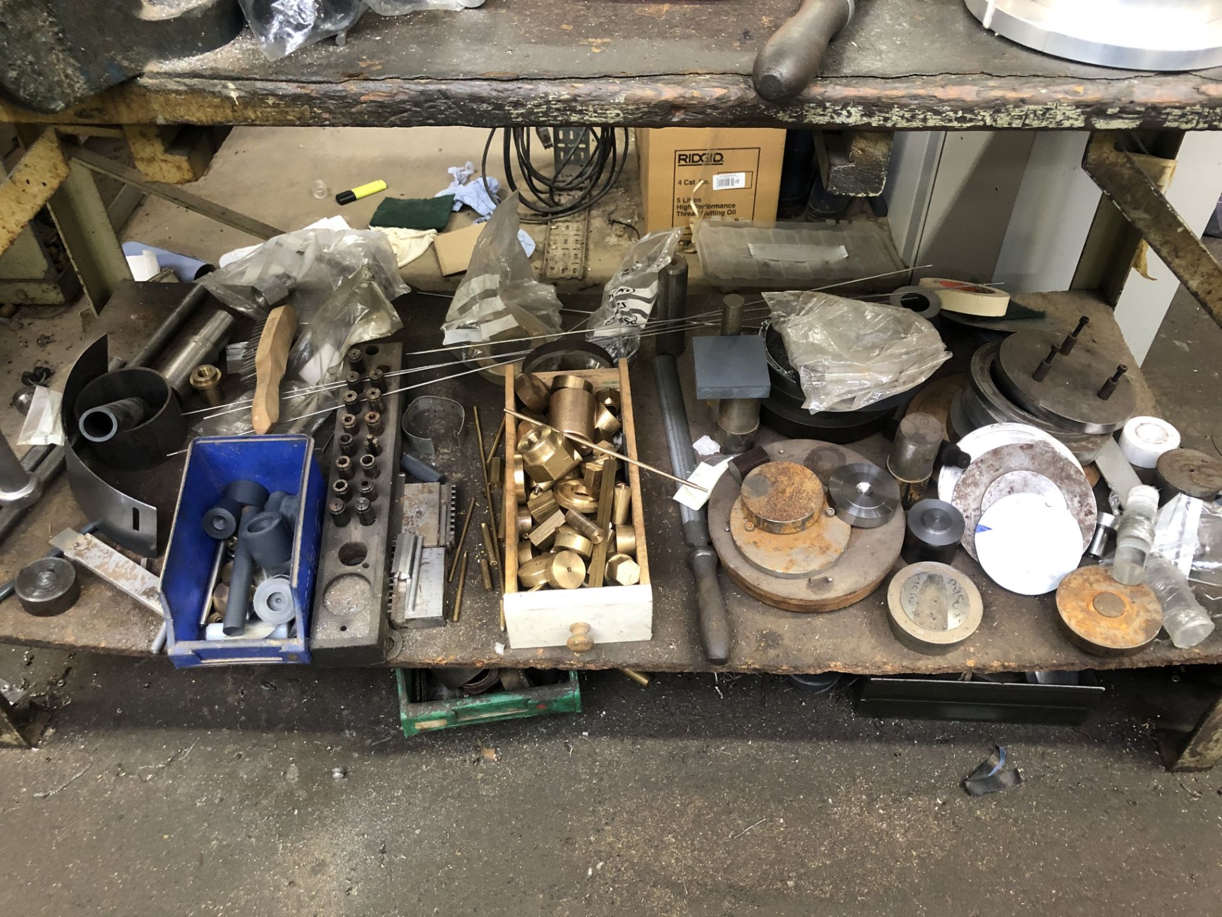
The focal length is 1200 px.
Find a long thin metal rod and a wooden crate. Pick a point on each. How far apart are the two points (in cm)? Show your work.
Long thin metal rod: pixel (605, 451), depth ≈ 167.8 cm
Wooden crate: pixel (580, 602), depth ≈ 154.9 cm
Offset across the image ≈ 19.7 cm
Depth offset = 167.8 − 154.9 = 12.9 cm
Distance = √(offset across the image² + depth offset²) = √(19.7² + 12.9²) = 23.5 cm
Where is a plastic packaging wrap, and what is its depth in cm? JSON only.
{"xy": [855, 348], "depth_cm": 177.5}
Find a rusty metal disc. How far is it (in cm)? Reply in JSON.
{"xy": [832, 576], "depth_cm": 163.8}
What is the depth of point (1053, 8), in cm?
138.0
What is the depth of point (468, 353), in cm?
195.3
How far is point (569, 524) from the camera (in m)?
1.658
